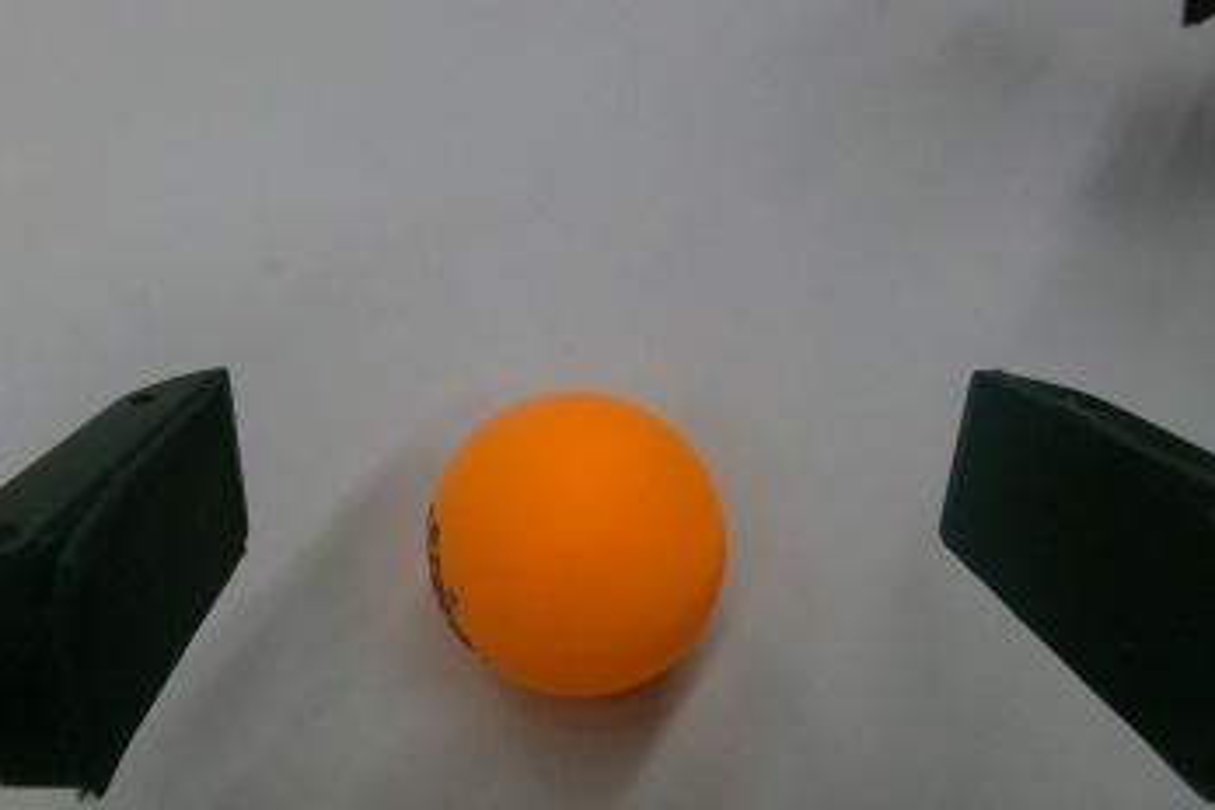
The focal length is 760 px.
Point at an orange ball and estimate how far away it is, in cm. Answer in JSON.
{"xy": [577, 511], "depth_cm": 8.8}
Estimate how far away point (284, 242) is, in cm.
15.6
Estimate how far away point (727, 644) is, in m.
0.12
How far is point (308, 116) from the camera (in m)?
0.18
